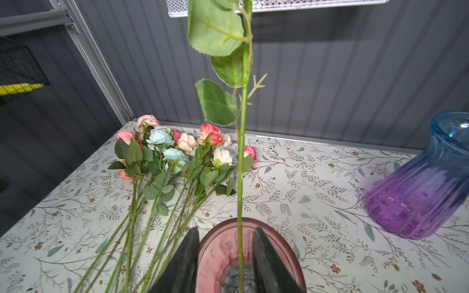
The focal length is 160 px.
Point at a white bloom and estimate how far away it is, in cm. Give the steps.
Pixel: (222, 156)
Edges: (213, 158), (230, 155)
Size in the image = sqrt((230 - 213)^2 + (158 - 155)^2) = 17 px
Physical size ≈ 5.0 cm
Distance from the camera = focal length * physical size / size in the image = 160 * 5.0 / 17 = 47.1 cm
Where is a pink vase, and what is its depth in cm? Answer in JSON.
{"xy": [218, 244], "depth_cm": 17.0}
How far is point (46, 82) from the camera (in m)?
0.393
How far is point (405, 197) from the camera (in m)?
0.295
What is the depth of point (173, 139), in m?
0.539
